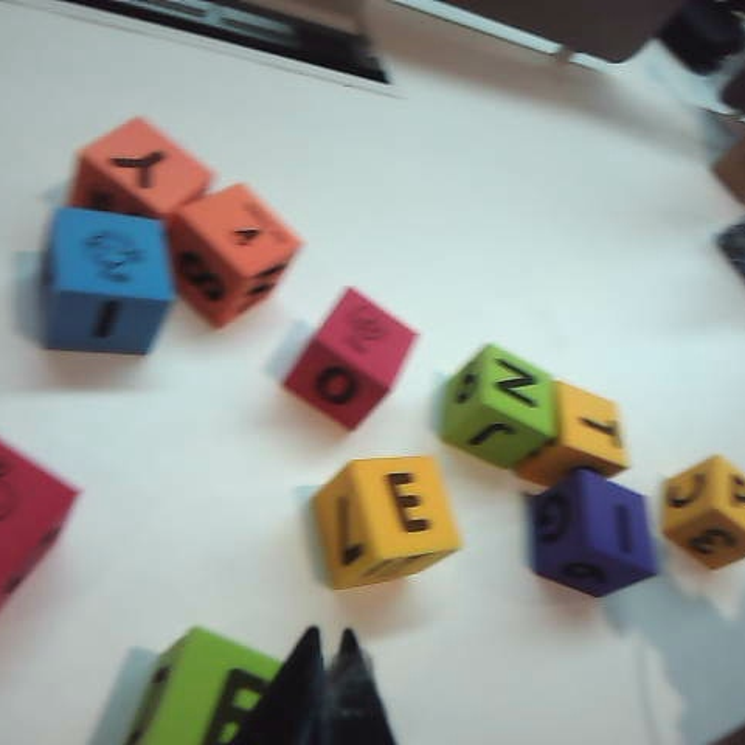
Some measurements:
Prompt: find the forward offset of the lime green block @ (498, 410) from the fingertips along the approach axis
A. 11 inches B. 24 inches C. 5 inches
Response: A

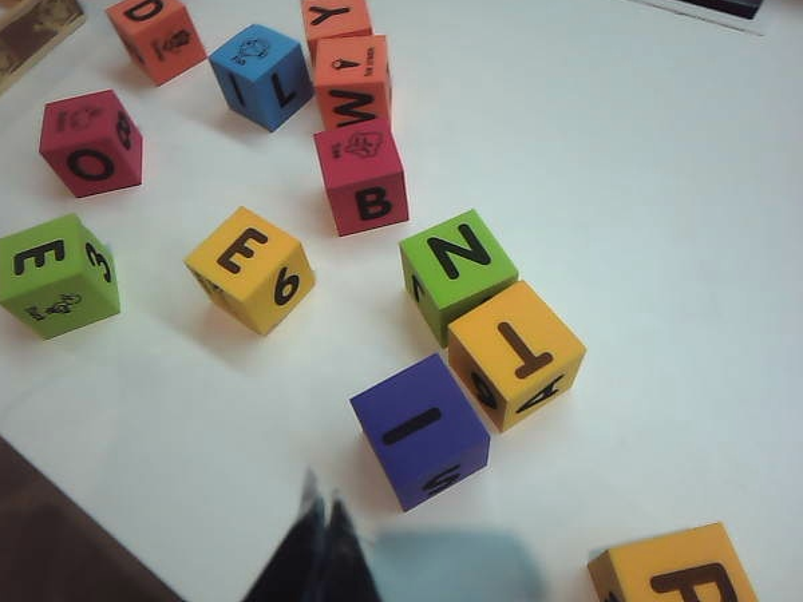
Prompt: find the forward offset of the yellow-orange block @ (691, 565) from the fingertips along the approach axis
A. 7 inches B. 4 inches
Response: B

